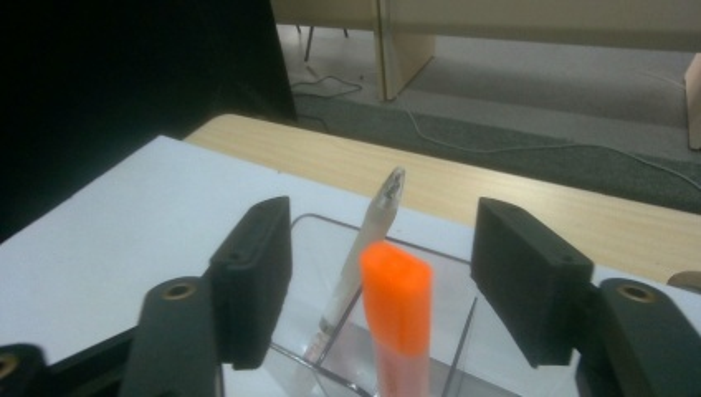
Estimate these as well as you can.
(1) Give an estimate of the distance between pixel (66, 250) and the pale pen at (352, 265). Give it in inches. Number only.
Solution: 12.2
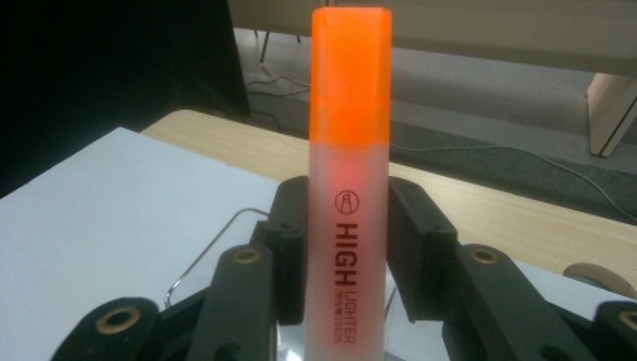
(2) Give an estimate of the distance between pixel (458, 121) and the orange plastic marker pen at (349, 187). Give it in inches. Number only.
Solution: 67.1
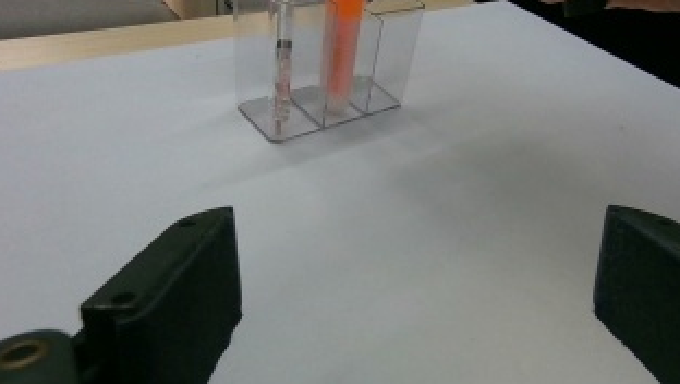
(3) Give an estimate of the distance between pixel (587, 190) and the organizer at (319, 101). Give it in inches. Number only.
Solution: 8.3
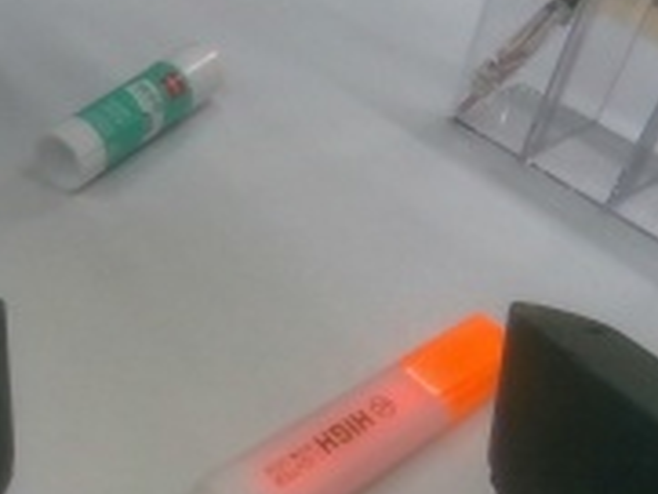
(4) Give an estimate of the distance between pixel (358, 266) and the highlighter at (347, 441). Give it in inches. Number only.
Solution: 3.6
